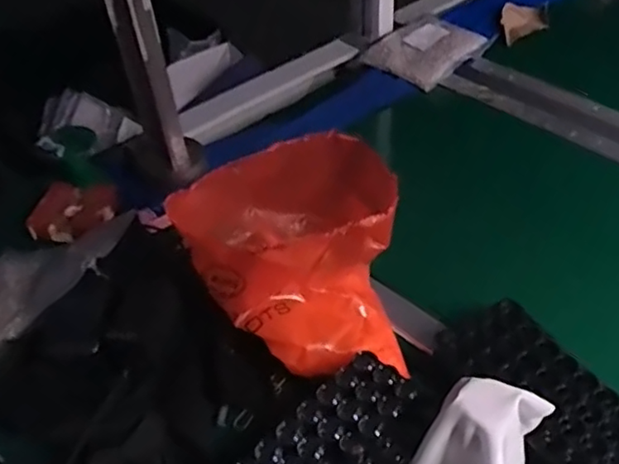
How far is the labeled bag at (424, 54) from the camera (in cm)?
108.7
